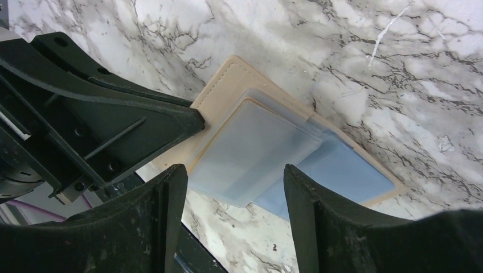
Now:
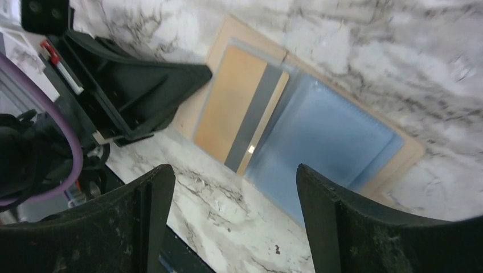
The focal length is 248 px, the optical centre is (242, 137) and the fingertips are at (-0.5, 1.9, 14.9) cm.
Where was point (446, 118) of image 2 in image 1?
[427, 176]
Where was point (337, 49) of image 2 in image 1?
[355, 106]
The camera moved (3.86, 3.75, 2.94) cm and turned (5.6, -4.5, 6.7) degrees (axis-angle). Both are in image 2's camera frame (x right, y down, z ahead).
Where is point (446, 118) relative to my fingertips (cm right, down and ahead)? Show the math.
Match in image 1: (427, 176)
Lens distortion: small
With the camera's turn undone = (427, 176) rotated by (-5.6, 4.5, -6.7) degrees = (468, 180)
Disparity in y = 180 - 118 = 62 px
Pixels from centre = 180 - 137 = 43 px
Depth = (focal length * move down - pixels from centre * move ahead) / disparity = (248 * 3.75 - 43 * 2.94) / 62 = (930 - 126.42) / 62 = 803.58 / 62 = 13.0 cm
Right of the camera = (x - centre x) * depth / focal length = (446 - 242) * 13.0 / 248 = 10.7 cm
Down from the camera = (y - centre y) * depth / focal length = (118 - 137) * 13.0 / 248 = -1.0 cm
From the fingertips = (right, down, depth) - fingertips = (10.7, -1.0, 13.0) - (-0.5, 1.9, 14.9) = (11.2, -2.9, -1.9) cm
Between the fingers? no
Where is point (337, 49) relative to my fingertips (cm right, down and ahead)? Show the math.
Match in image 1: (355, 106)
Lens distortion: small
With the camera's turn undone = (355, 106) rotated by (-5.6, 4.5, -6.7) degrees = (375, 115)
Disparity in y = 115 - 49 = 66 px
Pixels from centre = 115 - 137 = -22 px
Depth = (focal length * move down - pixels from centre * move ahead) / disparity = (248 * 3.75 - (-22) * 2.94) / 66 = (930 - (-64.68)) / 66 = 994.68 / 66 = 15.1 cm
Right of the camera = (x - centre x) * depth / focal length = (337 - 242) * 15.1 / 248 = 5.8 cm
Down from the camera = (y - centre y) * depth / focal length = (49 - 137) * 15.1 / 248 = -5.4 cm
From the fingertips = (right, down, depth) - fingertips = (5.8, -5.4, 15.1) - (-0.5, 1.9, 14.9) = (6.3, -7.3, 0.2) cm
Between the fingers? no
